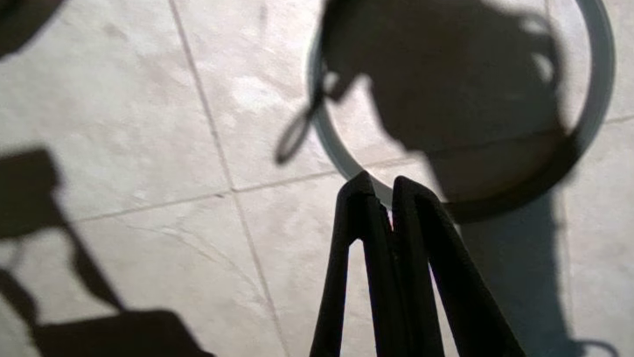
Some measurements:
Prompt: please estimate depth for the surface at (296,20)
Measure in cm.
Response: Approximately 48.5 cm.

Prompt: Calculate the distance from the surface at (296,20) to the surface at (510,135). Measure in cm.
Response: 21.2 cm or so.

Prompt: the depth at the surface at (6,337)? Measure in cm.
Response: Looks like 64.9 cm.

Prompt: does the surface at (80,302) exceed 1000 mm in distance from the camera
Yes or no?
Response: no

